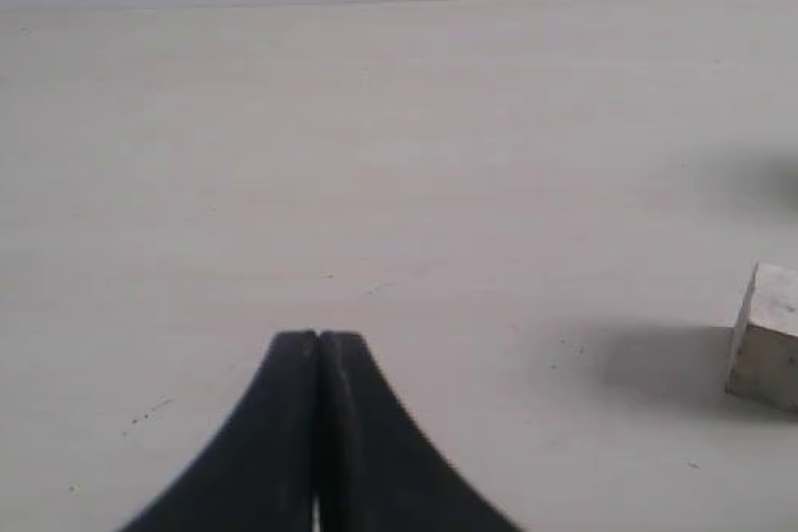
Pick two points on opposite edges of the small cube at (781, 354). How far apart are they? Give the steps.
Real size ~ 5.3 cm
Opposite edges: (775, 405), (793, 272)
Size in pixels = sqrt((793 - 775)**2 + (405 - 272)**2) = 134 px
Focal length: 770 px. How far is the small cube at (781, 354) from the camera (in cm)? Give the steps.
Depth = focal length * real size / size in pixels = 770 * 5.3 / 134 = 30.5 cm
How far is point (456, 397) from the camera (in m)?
0.33
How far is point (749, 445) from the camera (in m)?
0.30
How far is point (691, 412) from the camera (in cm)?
31.4
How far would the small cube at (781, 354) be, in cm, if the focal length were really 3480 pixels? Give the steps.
Depth = focal length * real size / size in pixels = 3480 * 5.3 / 134 = 137.6 cm
